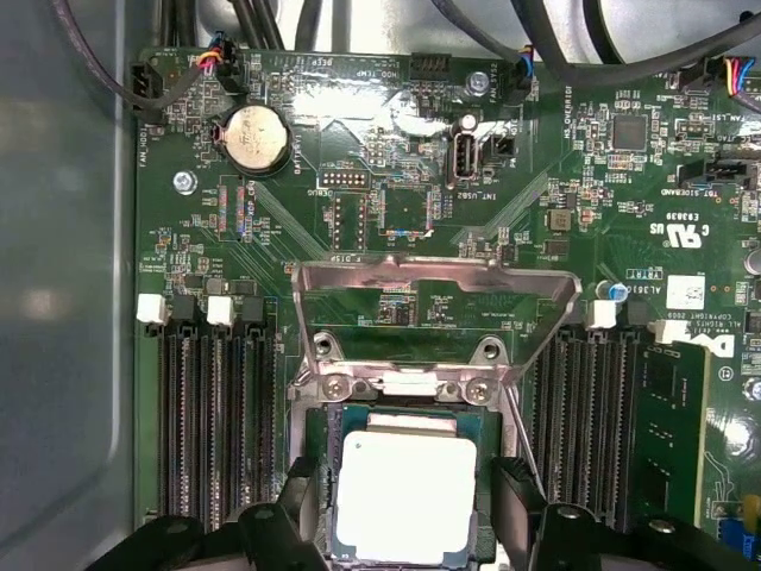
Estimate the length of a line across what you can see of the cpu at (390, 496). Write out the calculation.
True size ≈ 4.5 cm
Endpoints: (336, 493), (474, 503)
Size in the image = √((474 - 336)² + (503 - 493)²) = 138 px
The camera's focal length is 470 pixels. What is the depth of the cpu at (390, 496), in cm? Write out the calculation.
Depth = focal length · true size / size in the image = 470 · 4.5 / 138 = 15.3 cm
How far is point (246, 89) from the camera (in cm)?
15.4
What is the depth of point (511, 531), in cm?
12.2
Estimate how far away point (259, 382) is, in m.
0.157
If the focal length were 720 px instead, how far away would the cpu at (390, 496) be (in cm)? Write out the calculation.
Depth = focal length · true size / size in the image = 720 · 4.5 / 138 = 23.5 cm
